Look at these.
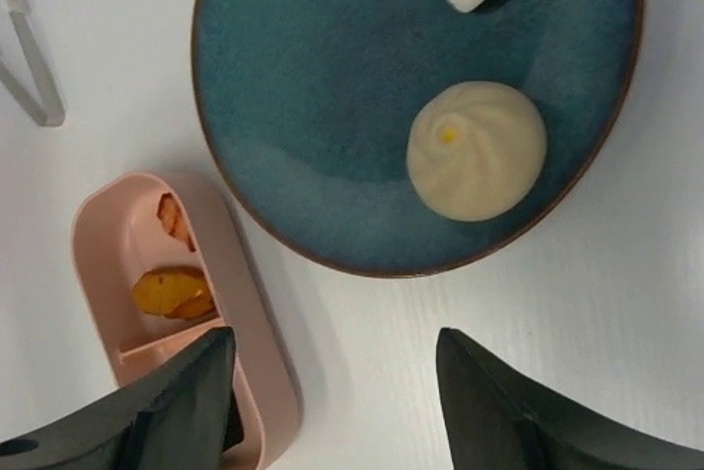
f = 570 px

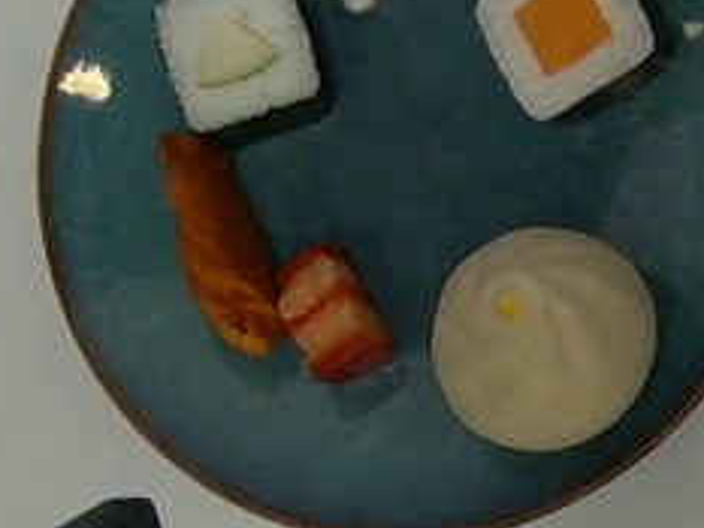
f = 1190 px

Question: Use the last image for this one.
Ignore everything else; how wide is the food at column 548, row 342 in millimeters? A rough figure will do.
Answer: Around 57 mm across.

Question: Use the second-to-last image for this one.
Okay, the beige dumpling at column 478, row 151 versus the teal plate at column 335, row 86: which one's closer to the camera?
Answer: The beige dumpling, by the look of it.

